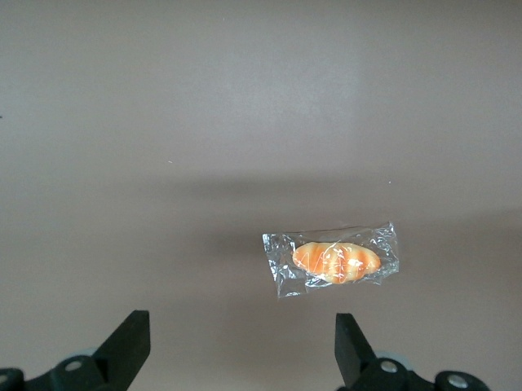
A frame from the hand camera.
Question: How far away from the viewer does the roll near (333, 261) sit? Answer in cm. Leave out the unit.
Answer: 47.1

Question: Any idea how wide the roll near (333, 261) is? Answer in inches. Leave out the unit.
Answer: 3.3

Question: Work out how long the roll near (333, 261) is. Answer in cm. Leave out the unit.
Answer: 20.2

